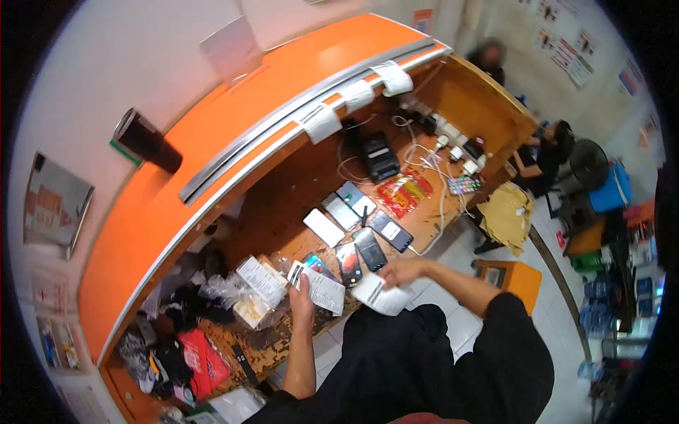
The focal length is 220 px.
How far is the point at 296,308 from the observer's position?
0.45 meters

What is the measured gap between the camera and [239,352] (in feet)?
2.27

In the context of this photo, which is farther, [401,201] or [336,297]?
[401,201]

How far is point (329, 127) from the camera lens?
1.556 feet

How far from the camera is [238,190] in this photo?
455 mm

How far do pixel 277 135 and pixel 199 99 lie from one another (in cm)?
39.1

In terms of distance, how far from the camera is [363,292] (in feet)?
1.79

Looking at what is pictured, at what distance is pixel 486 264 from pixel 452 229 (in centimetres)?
38.2

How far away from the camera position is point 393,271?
53.6 centimetres

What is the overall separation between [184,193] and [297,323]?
1.324ft

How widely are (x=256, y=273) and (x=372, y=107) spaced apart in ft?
2.72

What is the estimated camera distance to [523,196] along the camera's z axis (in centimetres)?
98.2

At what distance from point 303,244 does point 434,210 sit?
1.701 feet

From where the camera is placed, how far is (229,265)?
2.623ft

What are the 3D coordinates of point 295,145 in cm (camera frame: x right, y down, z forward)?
(-10.4, -16.6, 47.9)

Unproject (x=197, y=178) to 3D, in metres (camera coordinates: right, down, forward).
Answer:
(-0.326, -0.088, 0.414)

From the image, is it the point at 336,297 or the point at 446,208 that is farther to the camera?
the point at 446,208

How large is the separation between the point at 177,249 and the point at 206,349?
58.2cm

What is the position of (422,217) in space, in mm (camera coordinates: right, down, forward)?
(308, 0, 776)

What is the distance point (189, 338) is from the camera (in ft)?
2.30
